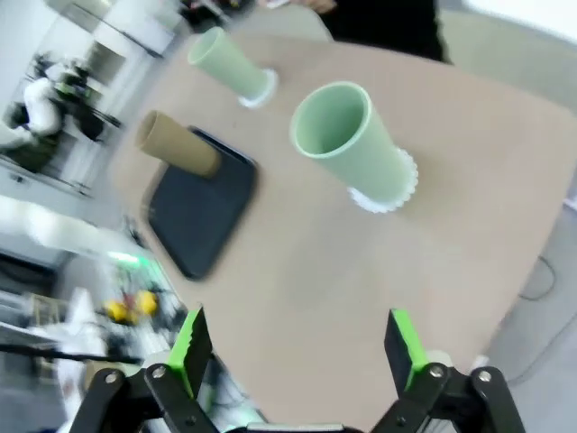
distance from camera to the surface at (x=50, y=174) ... 3.493 m
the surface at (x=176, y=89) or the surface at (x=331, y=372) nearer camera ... the surface at (x=331, y=372)
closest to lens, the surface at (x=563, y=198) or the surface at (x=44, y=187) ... the surface at (x=563, y=198)
